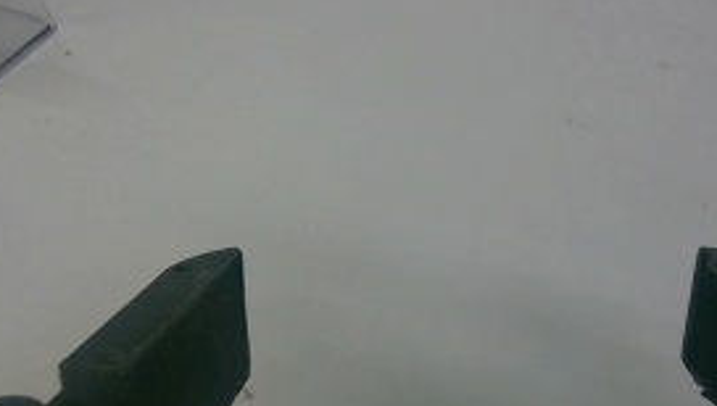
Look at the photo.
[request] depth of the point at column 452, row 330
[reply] 0.148 metres
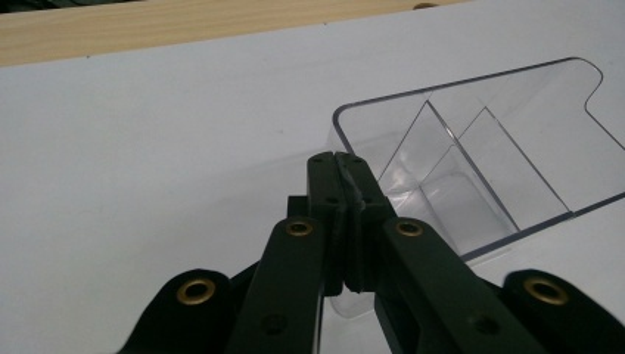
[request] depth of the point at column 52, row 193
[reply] 0.191 metres
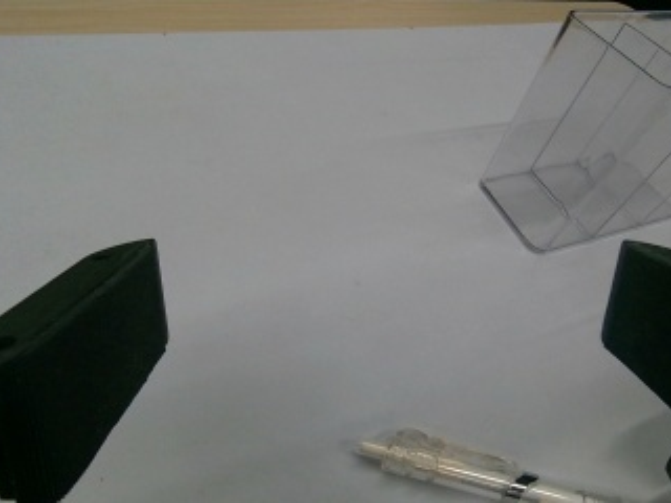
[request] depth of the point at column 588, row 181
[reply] 0.204 metres
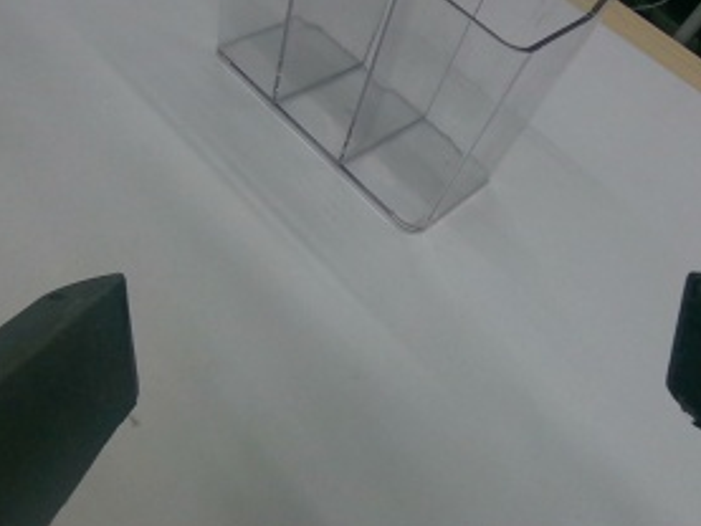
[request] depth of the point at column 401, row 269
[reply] 0.205 metres
